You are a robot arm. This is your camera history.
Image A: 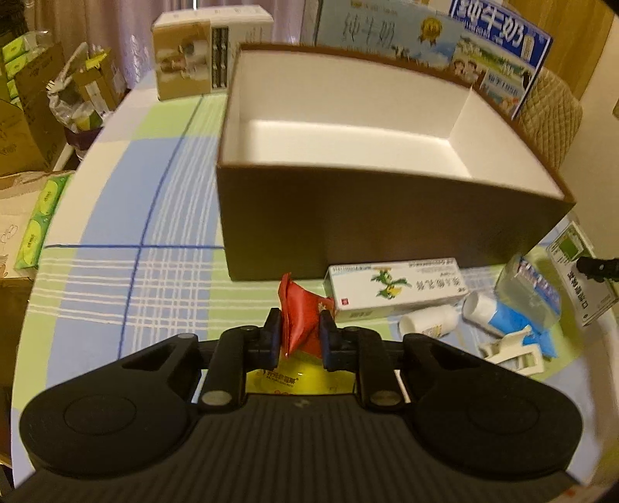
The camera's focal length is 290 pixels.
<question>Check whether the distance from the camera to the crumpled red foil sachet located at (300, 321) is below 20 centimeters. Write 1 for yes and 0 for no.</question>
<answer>1</answer>
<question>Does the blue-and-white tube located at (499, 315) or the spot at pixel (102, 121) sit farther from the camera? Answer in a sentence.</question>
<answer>The spot at pixel (102, 121) is the more distant one.</answer>
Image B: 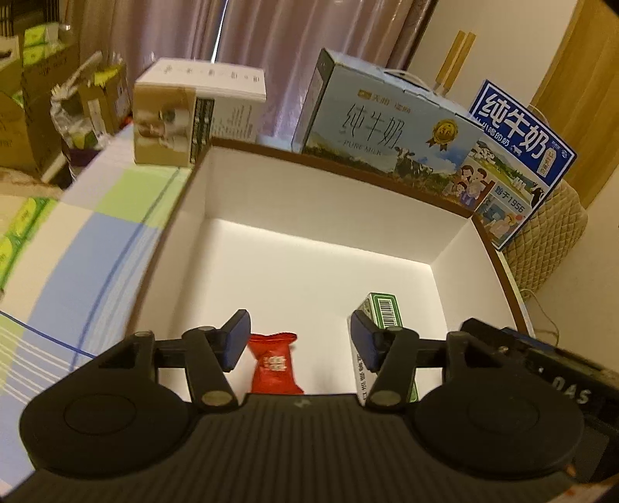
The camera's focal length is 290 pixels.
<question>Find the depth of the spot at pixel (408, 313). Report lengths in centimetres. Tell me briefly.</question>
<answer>About 34.8 centimeters.</answer>
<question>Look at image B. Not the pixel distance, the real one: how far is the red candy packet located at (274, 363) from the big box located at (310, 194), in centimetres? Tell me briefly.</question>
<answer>~18.6 centimeters</answer>
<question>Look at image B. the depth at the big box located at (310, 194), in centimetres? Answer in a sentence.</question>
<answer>It's about 32.4 centimeters away.</answer>
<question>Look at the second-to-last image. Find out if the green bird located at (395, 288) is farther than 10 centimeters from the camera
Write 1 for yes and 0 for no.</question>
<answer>1</answer>
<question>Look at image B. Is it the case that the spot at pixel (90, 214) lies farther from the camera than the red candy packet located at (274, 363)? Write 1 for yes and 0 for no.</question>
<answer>1</answer>
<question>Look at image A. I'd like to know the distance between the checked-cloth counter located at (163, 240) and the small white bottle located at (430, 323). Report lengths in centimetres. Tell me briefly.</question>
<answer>~24.3 centimeters</answer>
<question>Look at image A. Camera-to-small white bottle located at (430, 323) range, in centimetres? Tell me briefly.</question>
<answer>Depth: 20.6 centimeters.</answer>
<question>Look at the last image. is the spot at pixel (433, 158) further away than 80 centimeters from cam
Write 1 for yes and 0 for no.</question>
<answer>0</answer>
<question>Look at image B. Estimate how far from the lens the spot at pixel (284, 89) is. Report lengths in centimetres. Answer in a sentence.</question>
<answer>The spot at pixel (284, 89) sits about 122.2 centimeters away.</answer>
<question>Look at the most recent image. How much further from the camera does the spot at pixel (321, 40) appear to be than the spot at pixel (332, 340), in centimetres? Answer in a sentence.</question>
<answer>The spot at pixel (321, 40) sits 74.5 centimeters further back.</answer>
